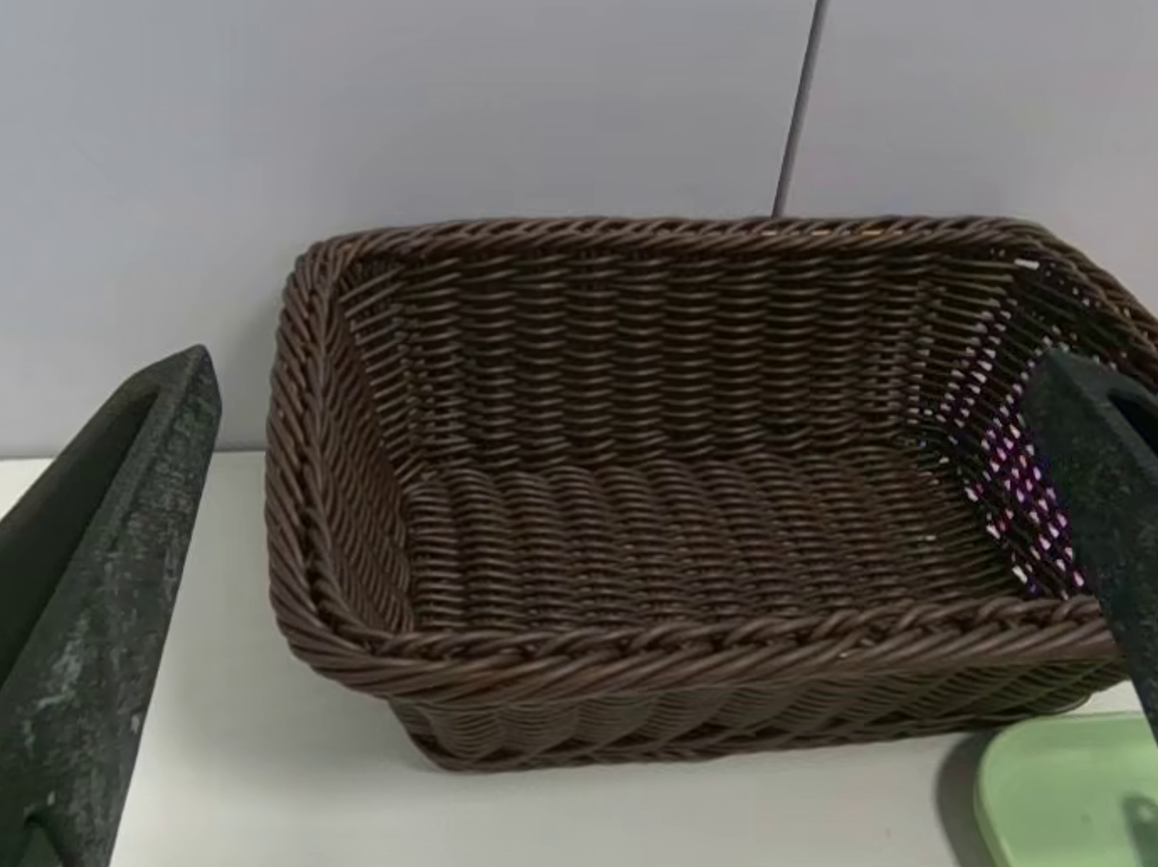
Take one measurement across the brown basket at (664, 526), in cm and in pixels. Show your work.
Physical size: about 18.8 cm
Edges: (774, 221), (804, 744)
Size in pixels = sqrt((804 - 774)^2 + (744 - 221)^2) = 524 px
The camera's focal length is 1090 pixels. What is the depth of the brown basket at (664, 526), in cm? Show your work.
Distance from the camera = focal length * physical size / size in pixels = 1090 * 18.8 / 524 = 39.1 cm
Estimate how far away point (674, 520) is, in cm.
42.5
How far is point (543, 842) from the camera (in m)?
0.331
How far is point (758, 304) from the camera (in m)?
0.421
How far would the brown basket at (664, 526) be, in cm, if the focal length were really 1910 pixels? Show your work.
Distance from the camera = focal length * physical size / size in pixels = 1910 * 18.8 / 524 = 68.5 cm
